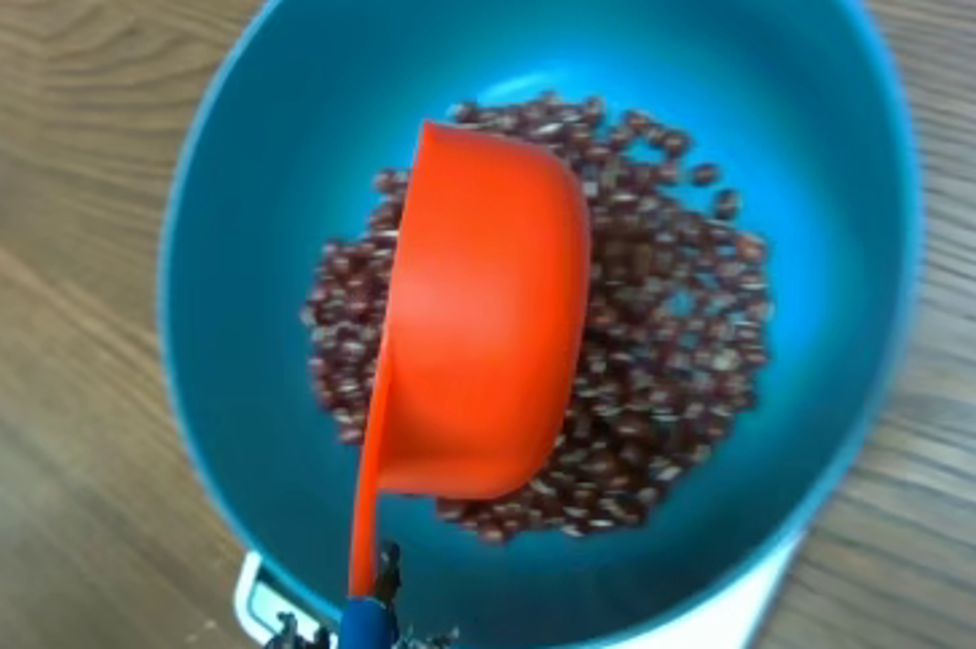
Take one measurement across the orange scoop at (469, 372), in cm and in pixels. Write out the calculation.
True size: about 3.4 cm
Edge pixels: (380, 358), (570, 389)
Size in pixels = sqrt((570 - 380)^2 + (389 - 358)^2) = 193 px
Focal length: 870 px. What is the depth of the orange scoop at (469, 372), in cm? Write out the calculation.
Depth = focal length * true size / size in pixels = 870 * 3.4 / 193 = 15.3 cm
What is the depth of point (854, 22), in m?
0.14
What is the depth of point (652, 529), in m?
0.21
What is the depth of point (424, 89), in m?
0.24
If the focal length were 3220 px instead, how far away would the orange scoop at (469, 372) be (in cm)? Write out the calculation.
Depth = focal length * true size / size in pixels = 3220 * 3.4 / 193 = 56.7 cm
